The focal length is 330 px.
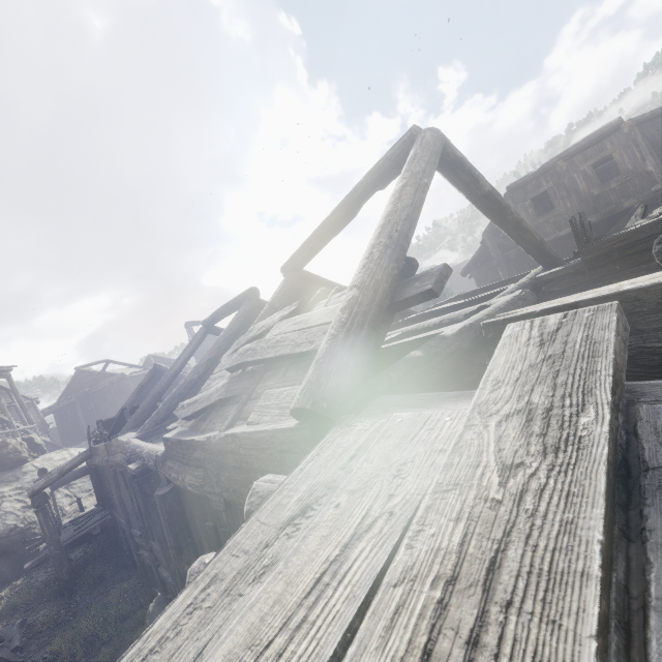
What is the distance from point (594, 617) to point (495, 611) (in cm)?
17

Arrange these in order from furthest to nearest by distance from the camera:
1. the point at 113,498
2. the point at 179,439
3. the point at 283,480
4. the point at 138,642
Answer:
the point at 113,498 > the point at 179,439 > the point at 283,480 > the point at 138,642

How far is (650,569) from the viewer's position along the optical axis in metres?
0.68

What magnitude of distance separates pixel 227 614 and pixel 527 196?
725 inches

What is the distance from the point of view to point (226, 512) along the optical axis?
4.18m

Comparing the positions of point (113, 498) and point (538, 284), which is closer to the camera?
point (538, 284)

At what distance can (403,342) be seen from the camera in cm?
464

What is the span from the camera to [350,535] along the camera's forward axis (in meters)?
1.17

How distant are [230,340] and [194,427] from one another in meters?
5.14

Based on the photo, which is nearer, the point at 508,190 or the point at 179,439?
the point at 179,439

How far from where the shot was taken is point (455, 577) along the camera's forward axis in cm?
79

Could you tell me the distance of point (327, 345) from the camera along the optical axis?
276 cm

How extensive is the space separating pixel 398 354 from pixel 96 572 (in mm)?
16381

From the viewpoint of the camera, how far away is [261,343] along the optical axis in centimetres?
477

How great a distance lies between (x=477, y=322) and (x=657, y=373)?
1694mm

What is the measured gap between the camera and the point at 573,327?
146cm

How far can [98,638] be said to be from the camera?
8922 millimetres

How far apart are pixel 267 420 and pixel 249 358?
1590 mm

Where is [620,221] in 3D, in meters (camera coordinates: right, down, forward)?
(12.00, -4.53, 13.73)

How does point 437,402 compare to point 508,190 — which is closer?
point 437,402

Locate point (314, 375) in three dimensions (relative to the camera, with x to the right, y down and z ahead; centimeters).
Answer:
(-12, 35, 257)

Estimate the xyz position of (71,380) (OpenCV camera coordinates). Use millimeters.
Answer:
(-30285, 5743, 38688)

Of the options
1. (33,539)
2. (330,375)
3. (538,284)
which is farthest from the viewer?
(33,539)
